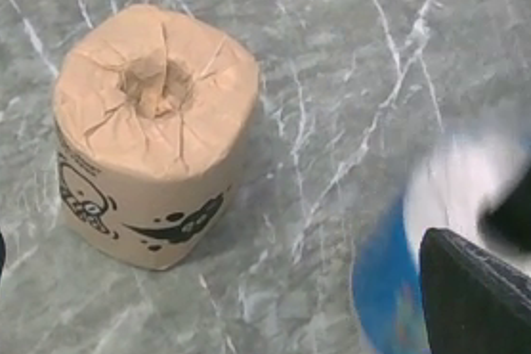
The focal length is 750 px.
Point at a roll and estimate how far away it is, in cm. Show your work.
Position in the image: (155, 92)
Edges: (116, 256), (177, 13)
Apparent size = sqrt((177 - 116)^2 + (256 - 13)^2) = 251 px
Physical size ≈ 14.2 cm
Depth = focal length * physical size / apparent size = 750 * 14.2 / 251 = 42.4 cm
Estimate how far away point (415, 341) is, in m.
0.403
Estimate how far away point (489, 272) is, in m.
0.115
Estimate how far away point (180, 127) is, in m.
0.370
